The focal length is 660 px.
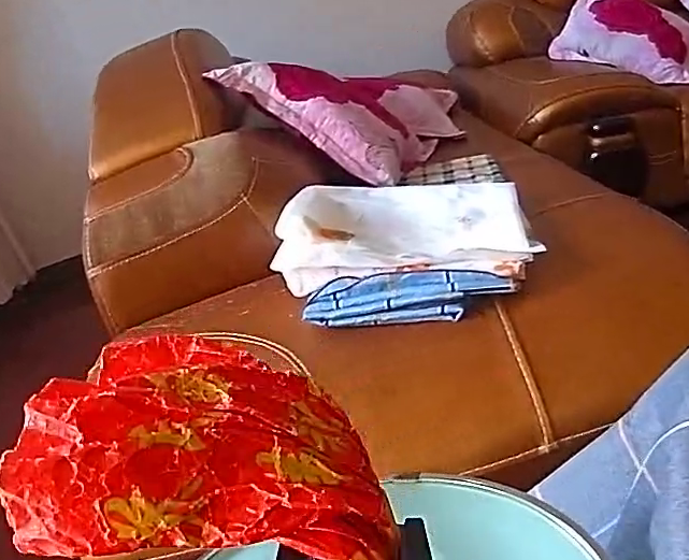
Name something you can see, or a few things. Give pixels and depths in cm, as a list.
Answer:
- crumpled red-and-gold patterned wrapper (188,451): 10.4 cm
- pale blue bin (562,551): 26.8 cm

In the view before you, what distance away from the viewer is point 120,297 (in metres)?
1.123

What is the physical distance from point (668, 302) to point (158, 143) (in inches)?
38.17

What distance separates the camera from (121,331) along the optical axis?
45.16 inches

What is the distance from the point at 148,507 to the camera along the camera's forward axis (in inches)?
3.87

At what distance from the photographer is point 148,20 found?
7.653 ft

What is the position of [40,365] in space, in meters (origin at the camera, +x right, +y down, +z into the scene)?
(-1.014, 0.261, 2.039)

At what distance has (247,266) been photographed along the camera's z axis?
1134 millimetres

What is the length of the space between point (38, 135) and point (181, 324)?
1.762m

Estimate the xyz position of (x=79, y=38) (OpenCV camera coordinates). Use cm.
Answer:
(-100.6, -95.8, 230.0)

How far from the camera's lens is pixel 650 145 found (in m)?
1.740

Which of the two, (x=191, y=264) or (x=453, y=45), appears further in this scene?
(x=453, y=45)

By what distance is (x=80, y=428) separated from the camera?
0.104m

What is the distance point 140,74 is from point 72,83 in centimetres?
112.4

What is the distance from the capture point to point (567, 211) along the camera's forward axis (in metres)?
1.090

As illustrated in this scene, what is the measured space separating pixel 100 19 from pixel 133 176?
144.0 centimetres

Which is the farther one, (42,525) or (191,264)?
(191,264)

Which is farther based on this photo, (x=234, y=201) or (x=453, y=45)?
(x=453, y=45)
